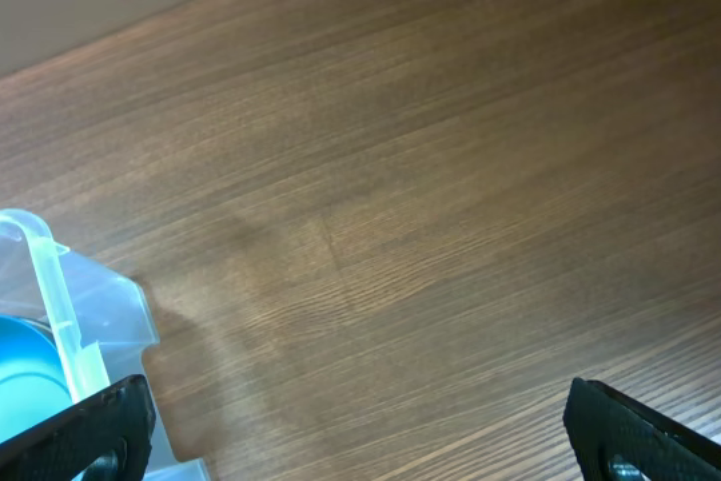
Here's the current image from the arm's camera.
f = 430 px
Prompt: Distance of the blue bowl near (7, 388) from the lens, in m?
Response: 0.338 metres

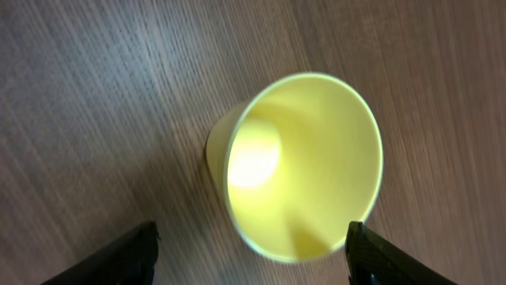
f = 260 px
Prompt: Distance of the yellow cup near (294, 151) from the lens, in m?
Response: 0.172 metres

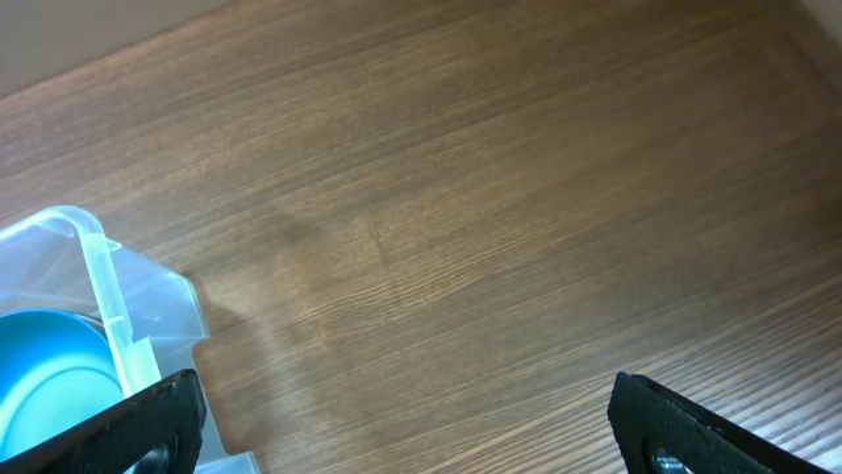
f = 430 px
Prompt: Distance of the container near (71, 271) from the lens, in m?
Response: 0.311 metres

